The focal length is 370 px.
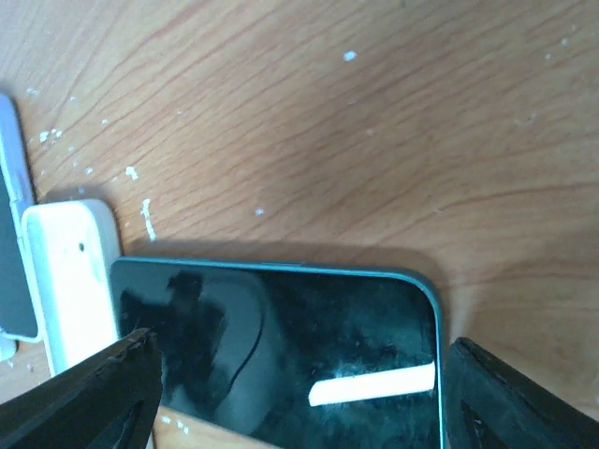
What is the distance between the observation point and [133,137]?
0.534 ft

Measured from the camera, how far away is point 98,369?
69 mm

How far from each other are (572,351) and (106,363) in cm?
10.6

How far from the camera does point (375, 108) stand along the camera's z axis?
0.104 meters

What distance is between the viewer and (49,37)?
185 millimetres

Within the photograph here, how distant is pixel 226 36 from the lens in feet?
0.418

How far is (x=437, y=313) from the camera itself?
98 mm

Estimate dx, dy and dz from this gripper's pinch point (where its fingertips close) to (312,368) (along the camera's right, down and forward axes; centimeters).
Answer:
(0.3, 1.6, 2.6)

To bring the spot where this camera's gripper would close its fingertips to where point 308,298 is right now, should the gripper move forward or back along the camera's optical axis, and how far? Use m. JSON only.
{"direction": "forward", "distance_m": 0.022}

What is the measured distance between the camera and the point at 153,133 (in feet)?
0.508

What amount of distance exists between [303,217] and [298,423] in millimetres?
73

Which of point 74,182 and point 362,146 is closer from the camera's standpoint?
point 362,146

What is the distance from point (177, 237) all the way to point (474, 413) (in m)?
0.125

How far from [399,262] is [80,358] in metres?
0.200

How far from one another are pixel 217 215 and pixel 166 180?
32 millimetres

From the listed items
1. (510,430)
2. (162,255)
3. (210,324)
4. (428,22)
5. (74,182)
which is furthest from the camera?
(74,182)

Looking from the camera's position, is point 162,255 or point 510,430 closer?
point 510,430

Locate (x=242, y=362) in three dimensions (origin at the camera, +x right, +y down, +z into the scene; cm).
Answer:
(-2.1, 5.3, 13.7)

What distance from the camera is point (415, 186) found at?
10.2 cm

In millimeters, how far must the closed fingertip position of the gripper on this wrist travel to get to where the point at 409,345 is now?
31

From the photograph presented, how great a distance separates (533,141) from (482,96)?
0.016 m

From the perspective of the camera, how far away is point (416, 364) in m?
0.103

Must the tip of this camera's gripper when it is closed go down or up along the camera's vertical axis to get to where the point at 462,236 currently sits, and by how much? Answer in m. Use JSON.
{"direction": "up", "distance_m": 0.029}

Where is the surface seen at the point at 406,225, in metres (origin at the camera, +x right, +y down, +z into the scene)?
(0.031, 0.001, 0.105)

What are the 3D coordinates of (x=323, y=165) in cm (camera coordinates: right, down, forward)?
(0.8, -1.8, 11.6)

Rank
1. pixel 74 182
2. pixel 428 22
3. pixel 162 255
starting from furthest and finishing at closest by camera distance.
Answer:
pixel 74 182 > pixel 162 255 > pixel 428 22

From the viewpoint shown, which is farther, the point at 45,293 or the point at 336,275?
the point at 45,293
